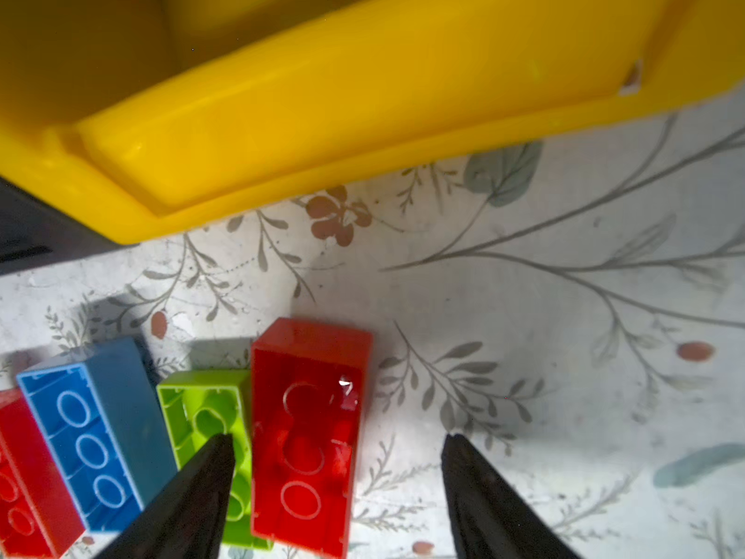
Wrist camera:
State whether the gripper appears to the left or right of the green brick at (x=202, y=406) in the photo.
Right

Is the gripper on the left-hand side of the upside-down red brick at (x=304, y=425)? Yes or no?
No

